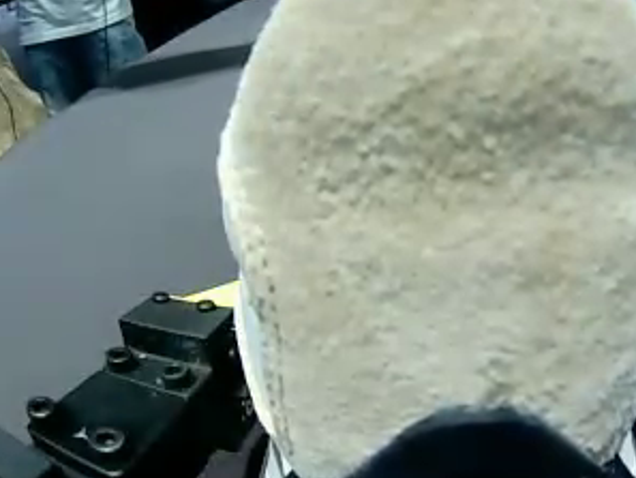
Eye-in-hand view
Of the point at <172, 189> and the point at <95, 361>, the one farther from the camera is the point at <172, 189>.
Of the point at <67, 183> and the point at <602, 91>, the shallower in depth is the point at <602, 91>.
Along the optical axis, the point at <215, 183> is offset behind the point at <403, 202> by 19.7cm.
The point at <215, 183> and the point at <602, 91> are 22.6cm apart.
